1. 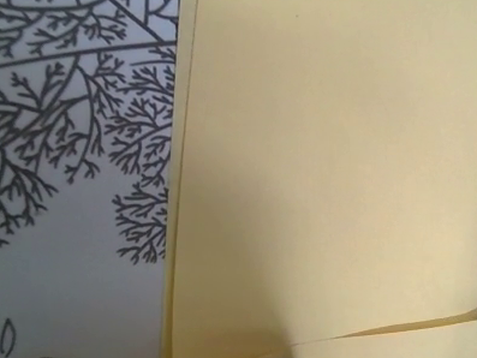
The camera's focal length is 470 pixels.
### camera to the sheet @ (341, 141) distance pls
9.5 cm from the camera.

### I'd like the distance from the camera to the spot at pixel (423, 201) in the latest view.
The spot at pixel (423, 201) in the latest view sits about 11.0 cm away.

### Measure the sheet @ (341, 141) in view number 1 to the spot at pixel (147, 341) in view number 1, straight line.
About 5.3 cm apart.

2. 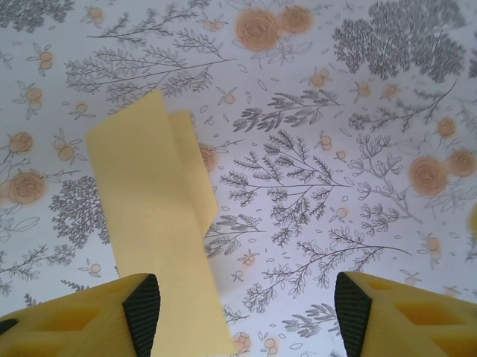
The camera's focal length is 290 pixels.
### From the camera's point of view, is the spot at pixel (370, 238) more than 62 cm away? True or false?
false

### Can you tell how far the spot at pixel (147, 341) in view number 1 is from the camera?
About 7.6 cm from the camera.

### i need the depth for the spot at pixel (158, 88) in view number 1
7.5 cm or so.

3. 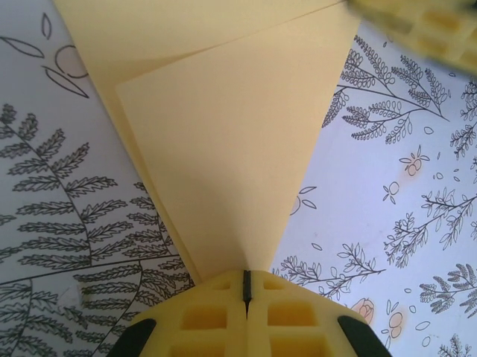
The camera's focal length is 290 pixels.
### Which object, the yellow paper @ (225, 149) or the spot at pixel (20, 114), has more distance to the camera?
It would be the yellow paper @ (225, 149).

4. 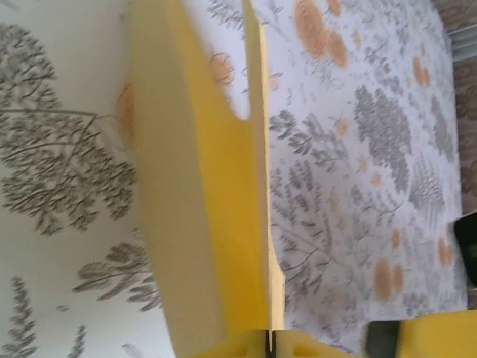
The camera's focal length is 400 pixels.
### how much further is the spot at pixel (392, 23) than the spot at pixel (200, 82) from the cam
I'd say 27.3 cm.

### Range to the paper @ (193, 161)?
The paper @ (193, 161) sits about 15.6 cm away.

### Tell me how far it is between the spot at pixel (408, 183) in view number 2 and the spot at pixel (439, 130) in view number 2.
The distance is about 6.7 cm.

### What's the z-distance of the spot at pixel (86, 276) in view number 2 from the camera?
Looks like 23.9 cm.

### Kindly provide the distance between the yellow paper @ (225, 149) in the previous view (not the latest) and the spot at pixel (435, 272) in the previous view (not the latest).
Roughly 12.9 cm in a straight line.

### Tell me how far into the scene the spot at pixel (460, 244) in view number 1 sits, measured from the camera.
About 12.1 cm.

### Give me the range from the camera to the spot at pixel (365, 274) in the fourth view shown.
It's about 31.9 cm away.

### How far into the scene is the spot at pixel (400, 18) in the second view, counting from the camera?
Maybe 30.3 cm.

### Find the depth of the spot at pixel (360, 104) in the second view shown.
The spot at pixel (360, 104) in the second view shown sits about 28.5 cm away.

